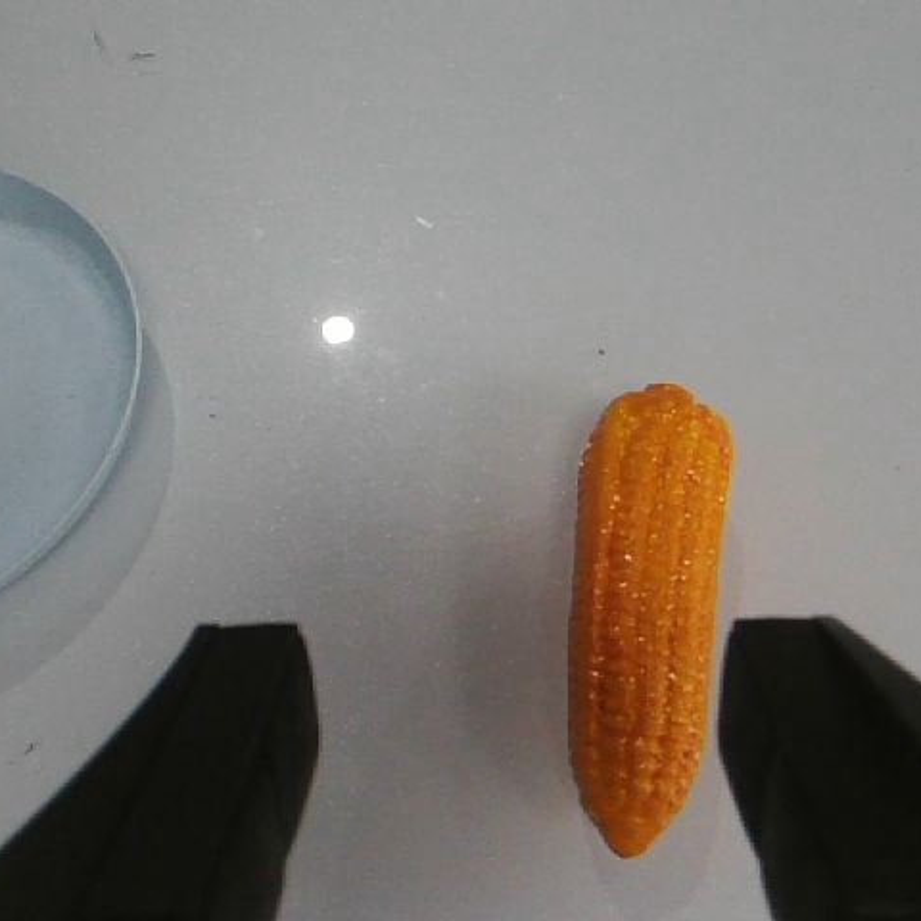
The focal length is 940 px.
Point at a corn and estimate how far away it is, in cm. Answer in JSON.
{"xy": [657, 461], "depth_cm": 28.4}
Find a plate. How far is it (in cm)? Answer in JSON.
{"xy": [12, 315], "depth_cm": 35.2}
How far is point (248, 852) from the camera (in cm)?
8.4
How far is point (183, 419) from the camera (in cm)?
33.5
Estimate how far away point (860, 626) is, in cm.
30.7
